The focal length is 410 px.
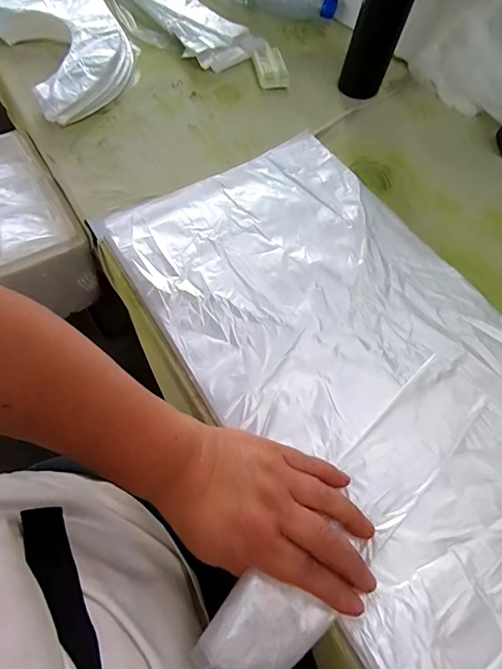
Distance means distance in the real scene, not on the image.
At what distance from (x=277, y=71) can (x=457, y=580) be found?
25.15 inches

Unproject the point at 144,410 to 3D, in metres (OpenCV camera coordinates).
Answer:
(-0.081, 0.054, 0.312)

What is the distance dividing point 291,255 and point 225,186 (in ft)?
0.402

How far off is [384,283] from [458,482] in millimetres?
193

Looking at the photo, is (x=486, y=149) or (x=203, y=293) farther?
(x=486, y=149)

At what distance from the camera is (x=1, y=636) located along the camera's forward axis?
195 millimetres

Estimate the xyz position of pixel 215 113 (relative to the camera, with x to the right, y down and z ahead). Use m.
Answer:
(-0.051, -0.320, 0.555)

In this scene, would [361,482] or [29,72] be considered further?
[29,72]

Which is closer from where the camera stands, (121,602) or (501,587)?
(121,602)

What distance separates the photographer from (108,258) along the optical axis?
47.0 centimetres

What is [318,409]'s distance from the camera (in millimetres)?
386

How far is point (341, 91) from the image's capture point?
24.17 inches

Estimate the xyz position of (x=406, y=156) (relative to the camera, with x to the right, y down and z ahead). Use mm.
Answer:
(215, -251, 564)

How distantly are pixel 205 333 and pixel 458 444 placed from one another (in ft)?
0.791

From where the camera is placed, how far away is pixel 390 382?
0.404 metres

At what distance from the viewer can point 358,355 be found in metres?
0.414

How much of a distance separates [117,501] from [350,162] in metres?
0.489

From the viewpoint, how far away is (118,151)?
1.733 feet

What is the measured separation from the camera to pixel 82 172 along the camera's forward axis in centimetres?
51.7

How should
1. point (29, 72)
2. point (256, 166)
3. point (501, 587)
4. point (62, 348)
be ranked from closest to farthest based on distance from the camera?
point (62, 348)
point (501, 587)
point (256, 166)
point (29, 72)

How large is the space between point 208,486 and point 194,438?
0.034 meters

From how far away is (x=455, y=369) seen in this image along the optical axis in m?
0.414

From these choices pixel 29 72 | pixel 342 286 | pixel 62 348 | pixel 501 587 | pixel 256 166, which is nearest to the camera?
pixel 62 348
